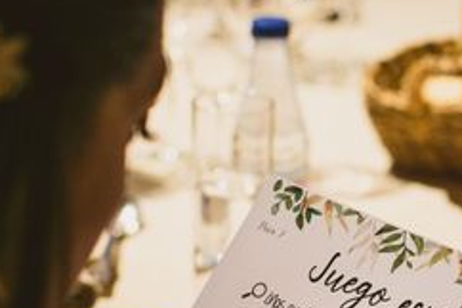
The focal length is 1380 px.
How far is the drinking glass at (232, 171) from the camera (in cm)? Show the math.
Opposite edges: (211, 91), (211, 269)
Actual size ≈ 19.7 cm
Size in pixels = 269 − 91 = 178 px
Depth = focal length × actual size / size in pixels = 1380 × 19.7 / 178 = 152.7 cm
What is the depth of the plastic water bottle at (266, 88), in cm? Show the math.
Opposite edges: (261, 14), (260, 180)
Actual size ≈ 19.4 cm
Size in pixels = √((261 − 260)² + (180 − 14)²) = 166 px
Depth = focal length × actual size / size in pixels = 1380 × 19.4 / 166 = 161.3 cm
